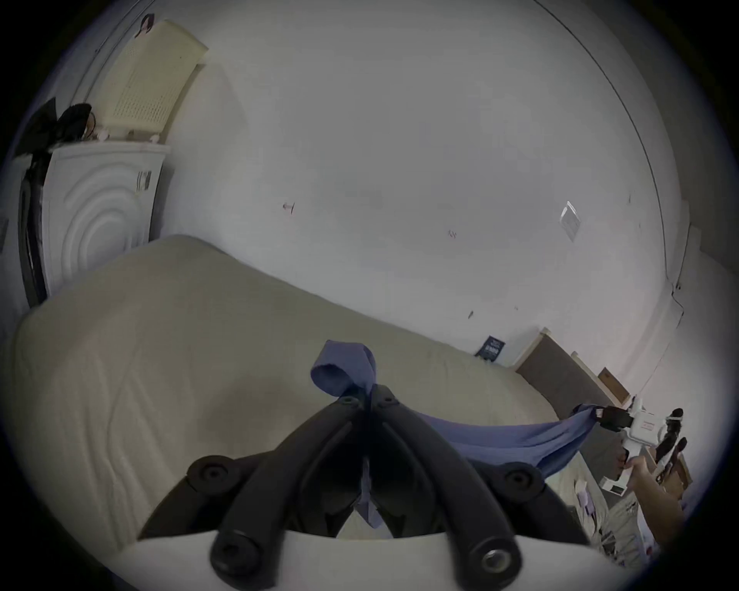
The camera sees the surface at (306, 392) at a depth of 41.9 cm.
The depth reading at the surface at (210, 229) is 74.8 cm.
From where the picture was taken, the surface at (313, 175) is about 71.7 cm away.
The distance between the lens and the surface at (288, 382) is 41.7 cm.
